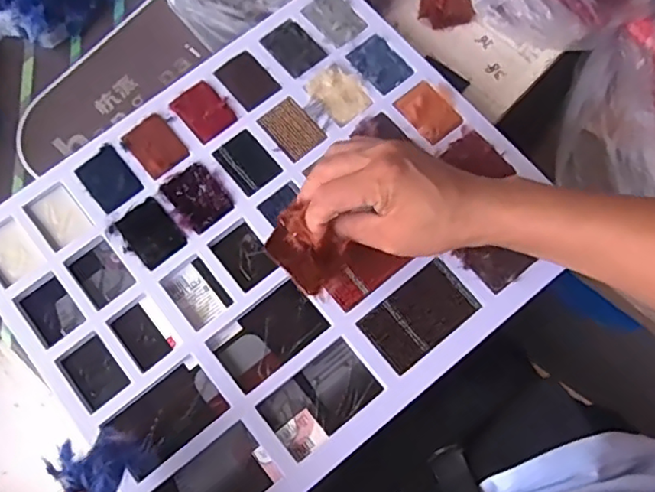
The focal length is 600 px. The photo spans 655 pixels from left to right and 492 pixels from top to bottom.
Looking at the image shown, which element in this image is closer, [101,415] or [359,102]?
[101,415]

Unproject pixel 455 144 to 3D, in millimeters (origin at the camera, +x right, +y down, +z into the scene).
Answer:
(110, -88, 532)

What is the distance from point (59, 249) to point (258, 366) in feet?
0.645

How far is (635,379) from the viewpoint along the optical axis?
1.296 m

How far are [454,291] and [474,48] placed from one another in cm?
28.3

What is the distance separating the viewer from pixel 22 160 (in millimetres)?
542

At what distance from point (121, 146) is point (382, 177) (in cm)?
25.6

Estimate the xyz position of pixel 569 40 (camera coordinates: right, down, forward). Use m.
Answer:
(0.242, -0.205, 0.624)

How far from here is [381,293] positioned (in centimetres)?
49.0

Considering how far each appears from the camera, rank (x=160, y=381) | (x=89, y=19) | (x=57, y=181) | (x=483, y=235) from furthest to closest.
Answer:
1. (x=89, y=19)
2. (x=57, y=181)
3. (x=160, y=381)
4. (x=483, y=235)

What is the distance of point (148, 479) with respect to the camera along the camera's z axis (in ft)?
1.454

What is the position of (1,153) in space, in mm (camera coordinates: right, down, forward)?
(-306, -86, 552)

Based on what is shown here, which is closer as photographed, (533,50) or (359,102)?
(359,102)

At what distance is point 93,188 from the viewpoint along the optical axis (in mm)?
515

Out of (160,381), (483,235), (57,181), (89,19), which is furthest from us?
(89,19)

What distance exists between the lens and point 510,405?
0.448 meters

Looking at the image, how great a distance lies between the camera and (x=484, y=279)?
0.496 m

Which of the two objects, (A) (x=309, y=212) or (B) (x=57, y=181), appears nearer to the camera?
(A) (x=309, y=212)

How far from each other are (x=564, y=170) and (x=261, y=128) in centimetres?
46.7

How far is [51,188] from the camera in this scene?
51.9 centimetres

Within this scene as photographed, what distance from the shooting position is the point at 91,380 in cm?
47.5

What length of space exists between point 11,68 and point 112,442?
0.392m

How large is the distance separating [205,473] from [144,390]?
0.081 m
